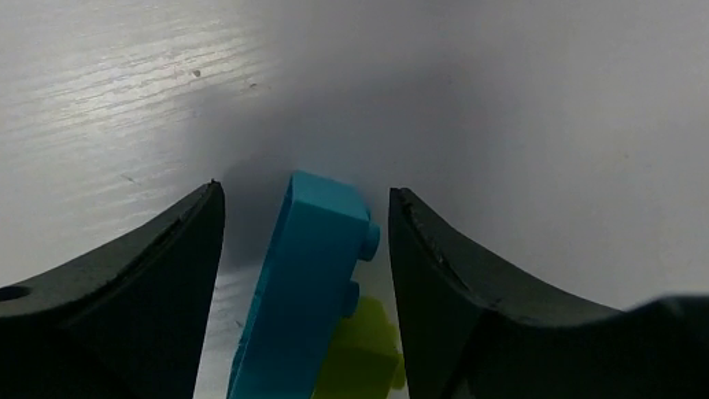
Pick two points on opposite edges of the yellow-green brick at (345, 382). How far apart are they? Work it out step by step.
Actual size: about 1.8 cm
Opposite edges: (320, 373), (387, 397)
Apparent size = sqrt((387 - 320)^2 + (397 - 373)^2) = 71 px
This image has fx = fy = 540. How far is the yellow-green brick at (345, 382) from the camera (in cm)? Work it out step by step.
Distance from the camera = focal length * actual size / apparent size = 540 * 1.8 / 71 = 13.7 cm
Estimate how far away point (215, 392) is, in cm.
16.4
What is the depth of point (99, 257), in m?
0.093
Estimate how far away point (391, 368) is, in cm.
13.3
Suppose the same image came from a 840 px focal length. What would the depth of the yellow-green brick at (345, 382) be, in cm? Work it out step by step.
Distance from the camera = focal length * actual size / apparent size = 840 * 1.8 / 71 = 21.3 cm
